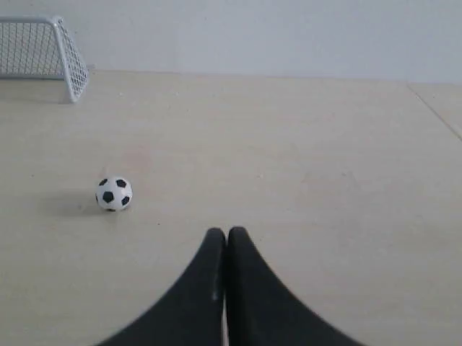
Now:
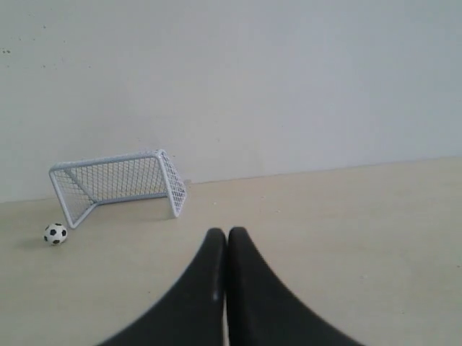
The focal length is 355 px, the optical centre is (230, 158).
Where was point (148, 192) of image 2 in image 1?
[40, 71]
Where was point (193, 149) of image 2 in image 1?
[101, 28]
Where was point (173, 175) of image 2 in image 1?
[73, 53]
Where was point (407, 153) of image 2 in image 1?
[322, 72]
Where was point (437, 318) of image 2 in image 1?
[320, 216]
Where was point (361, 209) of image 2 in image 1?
[270, 118]
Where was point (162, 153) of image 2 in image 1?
[59, 21]
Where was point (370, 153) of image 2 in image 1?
[289, 67]
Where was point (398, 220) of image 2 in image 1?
[302, 131]
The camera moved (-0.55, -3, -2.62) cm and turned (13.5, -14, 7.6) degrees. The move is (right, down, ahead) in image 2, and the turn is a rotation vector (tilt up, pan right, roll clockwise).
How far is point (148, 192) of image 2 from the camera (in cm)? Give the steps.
In image 1: (40, 71)
Lens distortion: small
Without the rotation = (40, 71) rotated by (-13.5, 14, -7.6) degrees = (140, 178)
Disparity in y = 178 - 192 = -14 px
Pixels from centre = 178 - 158 = 20 px
Depth = (focal length · move down - pixels from centre · move ahead) / disparity = (355 · (-3) - 20 · (-2.62)) / (-14) = (-1065 - (-52.4)) / (-14) = -1012.6 / (-14) = 72.3 cm
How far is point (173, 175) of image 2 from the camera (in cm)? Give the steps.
In image 1: (73, 53)
Lens distortion: small
Without the rotation = (73, 53) rotated by (-13.5, 14, -7.6) degrees = (166, 158)
Disparity in y = 158 - 175 = -17 px
Pixels from centre = 158 - 158 = 0 px
Depth = (focal length · move down - pixels from centre · move ahead) / disparity = (355 · (-3) - 0 · (-2.62)) / (-17) = (-1065 - 0) / (-17) = -1065 / (-17) = 62.6 cm
